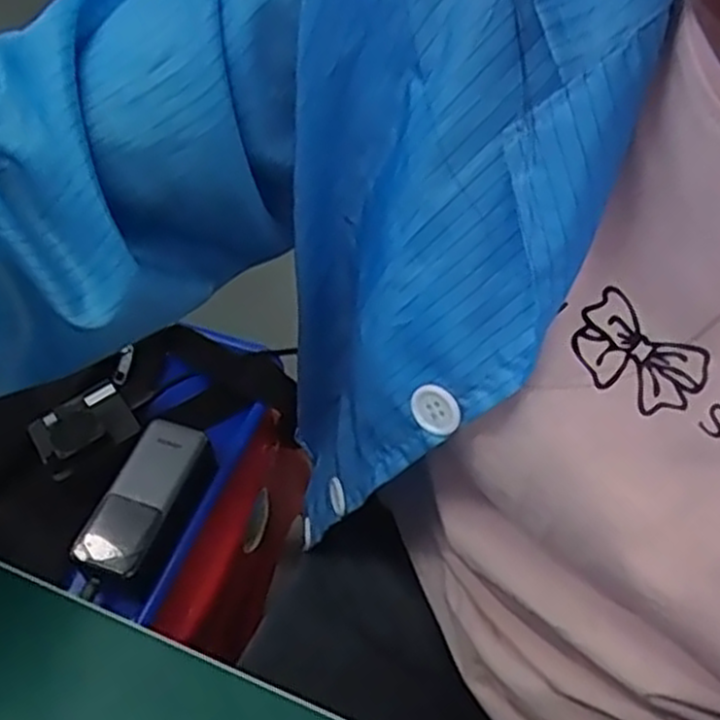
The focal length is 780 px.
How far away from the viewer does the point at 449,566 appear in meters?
0.412

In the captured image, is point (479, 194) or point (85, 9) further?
point (85, 9)

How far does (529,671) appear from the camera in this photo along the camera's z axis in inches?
15.15

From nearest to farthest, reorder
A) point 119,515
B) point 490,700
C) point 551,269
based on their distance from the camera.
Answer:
point 551,269 < point 490,700 < point 119,515

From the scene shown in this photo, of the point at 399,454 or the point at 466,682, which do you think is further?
the point at 466,682

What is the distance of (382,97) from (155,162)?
88 millimetres

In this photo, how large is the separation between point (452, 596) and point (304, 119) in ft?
0.854

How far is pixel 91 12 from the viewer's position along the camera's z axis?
0.290 metres

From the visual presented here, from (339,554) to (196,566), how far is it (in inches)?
6.28

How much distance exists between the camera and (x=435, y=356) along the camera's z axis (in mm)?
275

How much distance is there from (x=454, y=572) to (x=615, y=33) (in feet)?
0.936

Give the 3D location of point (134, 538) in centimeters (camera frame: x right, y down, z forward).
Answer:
(-16.8, 13.3, 58.1)

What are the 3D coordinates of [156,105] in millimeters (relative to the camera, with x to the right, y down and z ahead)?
(-72, -90, 276)

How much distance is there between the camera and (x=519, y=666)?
38.8cm

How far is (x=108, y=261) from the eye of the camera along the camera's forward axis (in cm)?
30.1

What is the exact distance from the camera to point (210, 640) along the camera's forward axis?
0.609 meters

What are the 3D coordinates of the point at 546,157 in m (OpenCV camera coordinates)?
(0.052, -0.057, 0.218)

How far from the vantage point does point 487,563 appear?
349mm

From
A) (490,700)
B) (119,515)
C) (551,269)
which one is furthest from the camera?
(119,515)

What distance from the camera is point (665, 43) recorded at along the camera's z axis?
20.6 cm

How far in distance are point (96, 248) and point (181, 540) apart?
0.350m

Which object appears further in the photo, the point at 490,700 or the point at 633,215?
the point at 490,700

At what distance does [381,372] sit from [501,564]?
11.0 cm
